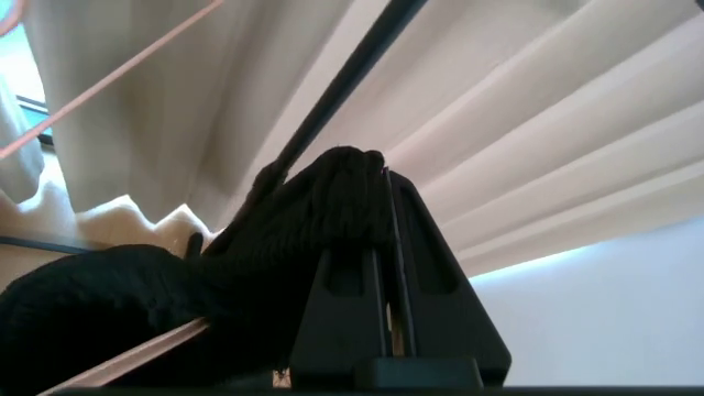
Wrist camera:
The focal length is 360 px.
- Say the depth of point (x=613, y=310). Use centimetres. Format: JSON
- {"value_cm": 96.0}
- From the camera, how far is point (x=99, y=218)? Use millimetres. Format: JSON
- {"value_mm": 1040}
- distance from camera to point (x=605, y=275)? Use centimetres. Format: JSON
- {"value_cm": 99.4}
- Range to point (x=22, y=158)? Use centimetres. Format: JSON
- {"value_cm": 84.6}
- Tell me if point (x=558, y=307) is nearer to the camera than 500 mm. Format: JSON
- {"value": false}
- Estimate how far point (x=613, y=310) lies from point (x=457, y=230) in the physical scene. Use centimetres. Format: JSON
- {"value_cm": 46.7}
